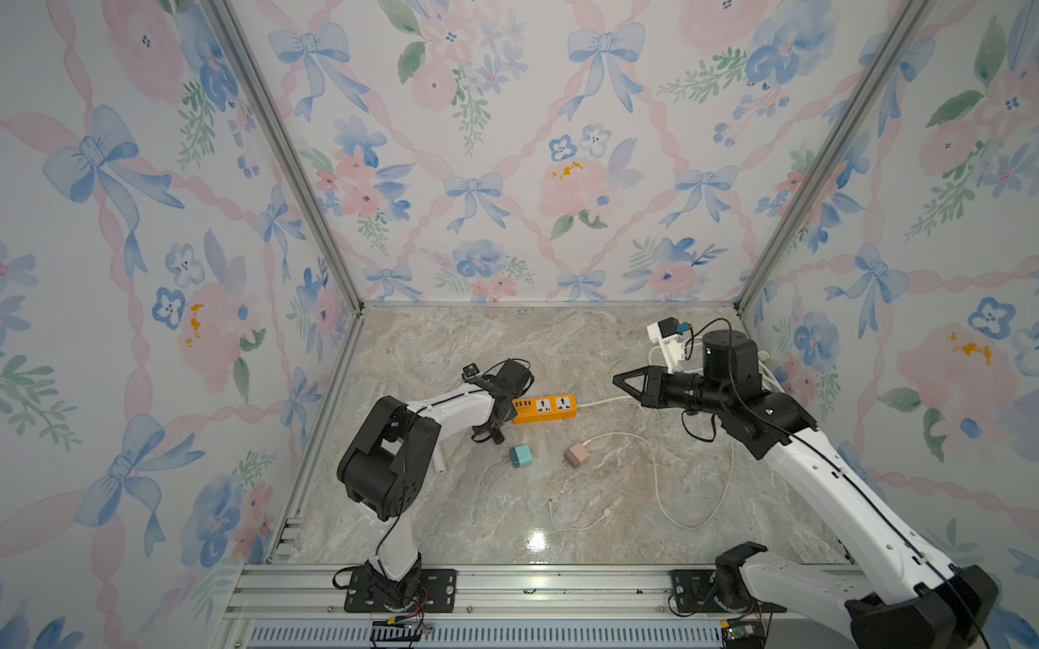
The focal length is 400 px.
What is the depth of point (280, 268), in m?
0.91
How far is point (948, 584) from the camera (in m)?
0.39
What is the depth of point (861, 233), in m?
0.83
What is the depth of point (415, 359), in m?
1.10
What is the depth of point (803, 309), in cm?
101.1
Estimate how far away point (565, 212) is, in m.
1.03
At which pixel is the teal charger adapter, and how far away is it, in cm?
(521, 455), 90.6 cm
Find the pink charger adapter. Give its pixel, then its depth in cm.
(574, 456), 90.3 cm
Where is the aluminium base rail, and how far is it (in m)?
(328, 607), 0.736 m
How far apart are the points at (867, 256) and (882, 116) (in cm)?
26.7
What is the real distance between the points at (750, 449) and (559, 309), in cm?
75.3
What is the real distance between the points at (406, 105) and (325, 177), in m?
0.27
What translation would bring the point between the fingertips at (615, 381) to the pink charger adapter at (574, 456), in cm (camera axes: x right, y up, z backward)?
-4.9, -18.4, -18.3
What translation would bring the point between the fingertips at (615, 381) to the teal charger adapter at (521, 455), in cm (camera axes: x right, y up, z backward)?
-16.9, -18.4, -18.6
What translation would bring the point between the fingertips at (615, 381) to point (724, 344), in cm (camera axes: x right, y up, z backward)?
11.4, 6.5, 16.6
